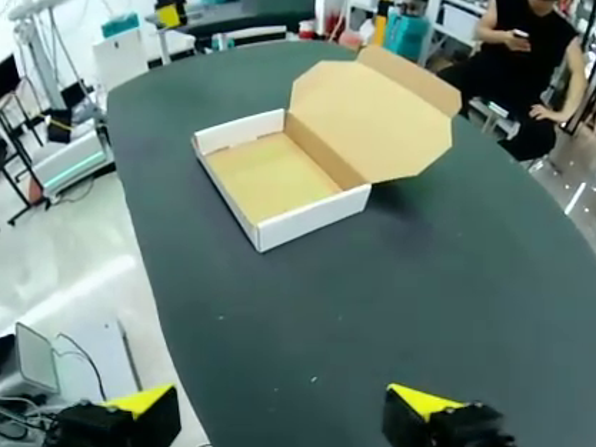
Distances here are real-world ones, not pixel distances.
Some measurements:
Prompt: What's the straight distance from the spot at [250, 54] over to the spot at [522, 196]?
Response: The distance is about 737 millimetres.

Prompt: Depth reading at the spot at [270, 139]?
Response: I'd estimate 448 millimetres.

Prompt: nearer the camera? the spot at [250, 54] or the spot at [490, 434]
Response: That's the spot at [490, 434].

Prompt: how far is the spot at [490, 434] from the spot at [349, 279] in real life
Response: It's about 240 millimetres.

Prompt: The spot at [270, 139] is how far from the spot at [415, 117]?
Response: Looks like 215 millimetres.

